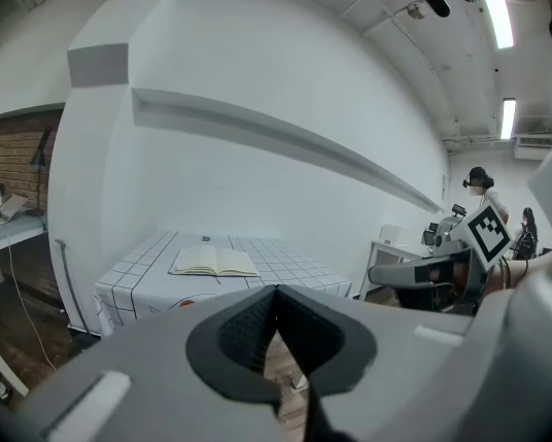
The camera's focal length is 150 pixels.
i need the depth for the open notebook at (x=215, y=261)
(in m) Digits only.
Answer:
0.526
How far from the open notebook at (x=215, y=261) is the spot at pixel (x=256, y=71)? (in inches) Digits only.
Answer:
36.8
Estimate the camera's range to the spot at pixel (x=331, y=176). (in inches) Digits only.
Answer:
43.0
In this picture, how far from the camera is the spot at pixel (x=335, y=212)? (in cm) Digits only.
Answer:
117.2
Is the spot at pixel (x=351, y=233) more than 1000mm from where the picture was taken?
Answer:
yes
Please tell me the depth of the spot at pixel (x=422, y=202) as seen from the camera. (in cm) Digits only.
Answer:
201.0
